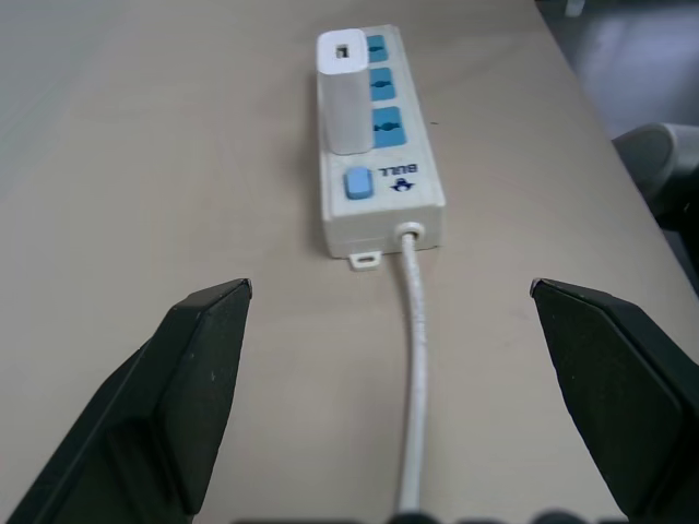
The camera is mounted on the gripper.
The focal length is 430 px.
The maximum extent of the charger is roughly 6 centimeters.
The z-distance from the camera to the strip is 20 centimeters.
